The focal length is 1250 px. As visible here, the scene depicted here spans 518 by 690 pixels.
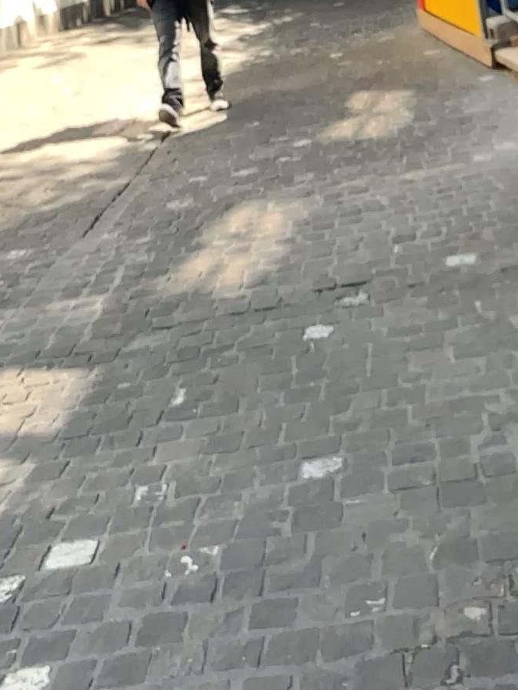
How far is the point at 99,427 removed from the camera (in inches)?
135

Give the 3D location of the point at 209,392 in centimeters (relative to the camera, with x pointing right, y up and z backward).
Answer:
(-13, -13, -347)

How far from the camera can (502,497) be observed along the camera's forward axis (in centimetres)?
261

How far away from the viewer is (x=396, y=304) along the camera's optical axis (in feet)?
12.4

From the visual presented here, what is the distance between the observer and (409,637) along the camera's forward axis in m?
2.25

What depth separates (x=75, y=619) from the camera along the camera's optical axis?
2536mm

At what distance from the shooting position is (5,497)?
3.13 metres

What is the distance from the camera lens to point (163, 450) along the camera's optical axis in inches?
125

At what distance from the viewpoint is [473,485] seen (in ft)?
8.81

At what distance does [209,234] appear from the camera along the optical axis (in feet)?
16.1
